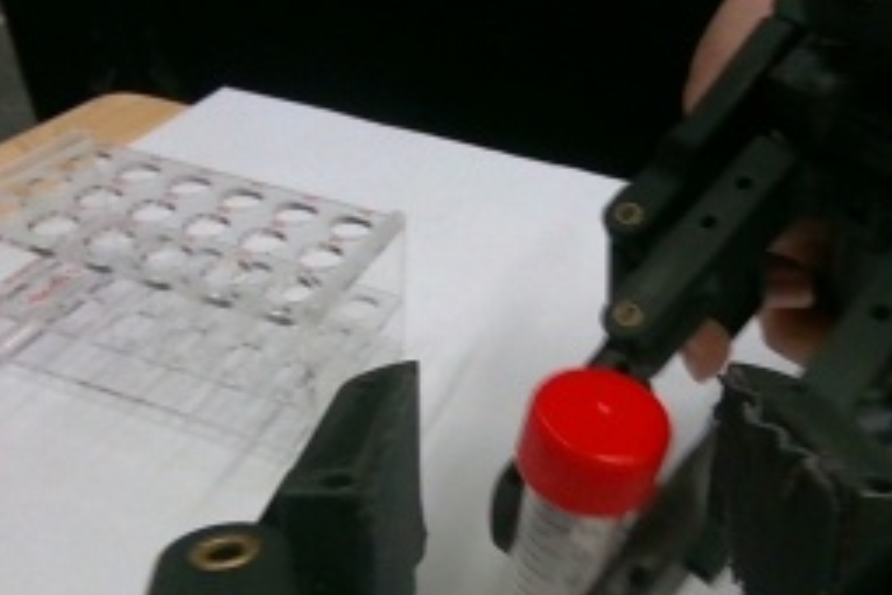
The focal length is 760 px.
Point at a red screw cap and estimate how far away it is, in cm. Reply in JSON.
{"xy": [596, 435], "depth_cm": 10.4}
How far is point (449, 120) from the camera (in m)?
1.047
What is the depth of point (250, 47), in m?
1.230
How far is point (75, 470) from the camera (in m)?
0.282
